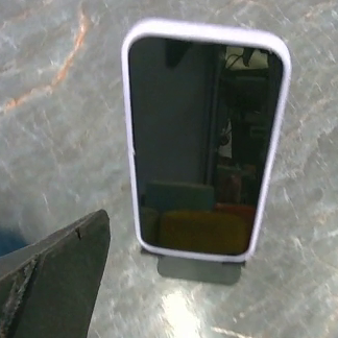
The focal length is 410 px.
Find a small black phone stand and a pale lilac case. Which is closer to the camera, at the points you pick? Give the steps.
Small black phone stand: pixel (200, 270), depth ≈ 34.2 cm
Pale lilac case: pixel (206, 152), depth ≈ 21.1 cm
Depths: 21.1 < 34.2
Closer to the camera: pale lilac case
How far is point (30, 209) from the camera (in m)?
0.356
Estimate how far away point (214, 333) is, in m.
0.338
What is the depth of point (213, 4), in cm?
38.7
